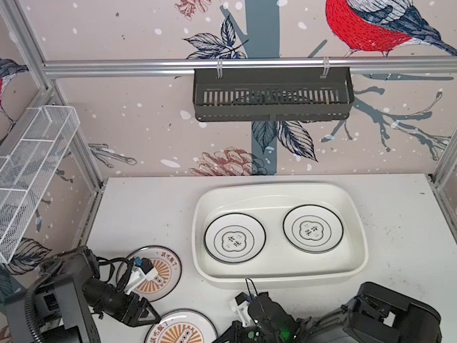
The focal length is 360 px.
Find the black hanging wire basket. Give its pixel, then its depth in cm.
(249, 94), 108.0 cm
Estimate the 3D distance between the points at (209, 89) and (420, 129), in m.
0.67
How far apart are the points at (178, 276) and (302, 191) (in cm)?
44.1
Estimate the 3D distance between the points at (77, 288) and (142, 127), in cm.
71.2
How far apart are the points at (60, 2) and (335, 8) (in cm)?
65.1
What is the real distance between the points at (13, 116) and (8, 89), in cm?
6.4
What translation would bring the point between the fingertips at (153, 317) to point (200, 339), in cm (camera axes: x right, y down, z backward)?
11.1, 5.8, -1.2
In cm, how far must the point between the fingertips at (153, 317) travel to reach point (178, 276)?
14.3
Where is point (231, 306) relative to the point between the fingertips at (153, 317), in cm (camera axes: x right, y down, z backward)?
18.8, -2.2, -1.5
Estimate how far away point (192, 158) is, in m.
1.22
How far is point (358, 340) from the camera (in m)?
0.53
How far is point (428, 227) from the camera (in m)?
1.10
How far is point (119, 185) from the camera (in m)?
1.24
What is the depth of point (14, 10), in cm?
82.3
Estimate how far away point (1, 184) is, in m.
0.76
